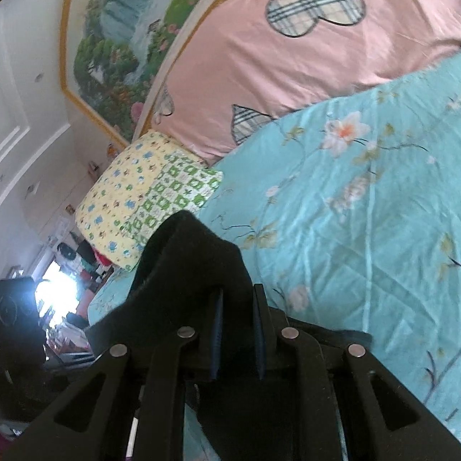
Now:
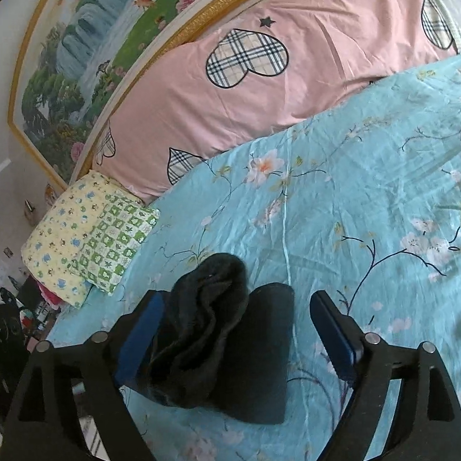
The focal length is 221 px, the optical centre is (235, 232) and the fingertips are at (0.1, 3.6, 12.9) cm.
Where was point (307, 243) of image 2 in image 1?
[400, 255]
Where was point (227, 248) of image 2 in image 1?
[292, 232]
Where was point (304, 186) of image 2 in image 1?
[399, 165]
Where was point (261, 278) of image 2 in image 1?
[330, 289]
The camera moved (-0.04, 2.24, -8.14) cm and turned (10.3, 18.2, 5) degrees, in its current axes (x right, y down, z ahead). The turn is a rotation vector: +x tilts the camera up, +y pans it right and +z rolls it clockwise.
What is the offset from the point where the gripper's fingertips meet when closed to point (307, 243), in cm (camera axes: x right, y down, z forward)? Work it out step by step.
Match in image 1: (400, 255)
Lens distortion: noticeable, but triangulation still works here
Without the rotation = (400, 255) rotated by (-10.3, -18.2, -5) degrees = (315, 280)
Shift in y = 280 - 243 = 37 px
Pixels from centre = 280 - 232 = 48 px
Depth = (focal length * move down - pixels from centre * move ahead) / shift = (221 * 2.24 - 48 * (-8.14)) / 37 = (495.04 - (-390.72)) / 37 = 885.76 / 37 = 23.9 cm
Right of the camera ~ 8.0 cm
Down from the camera ~ 1.3 cm
Offset = (right, down, depth) - fingertips = (8.0, 1.3, 23.9) - (0.1, 3.6, 12.9) = (7.9, -2.3, 11.0) cm
Between the fingers? no
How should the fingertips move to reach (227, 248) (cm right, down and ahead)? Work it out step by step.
Match in image 1: (292, 232)
Lens distortion: small
Without the rotation = (292, 232) rotated by (-10.3, -18.2, -5) degrees = (222, 270)
Shift in y = 270 - 248 = 22 px
Pixels from centre = 270 - 232 = 38 px
Depth = (focal length * move down - pixels from centre * move ahead) / shift = (221 * 2.24 - 38 * (-8.14)) / 22 = (495.04 - (-309.32)) / 22 = 804.36 / 22 = 36.6 cm
Right of the camera = (x - centre x) * depth / focal length = (227 - 235) * 36.6 / 221 = -1.3 cm
Down from the camera = (y - centre y) * depth / focal length = (248 - 232) * 36.6 / 221 = 2.6 cm
Offset = (right, down, depth) - fingertips = (-1.3, 2.6, 36.6) - (0.1, 3.6, 12.9) = (-1.4, -1.0, 23.7) cm
Between the fingers? no
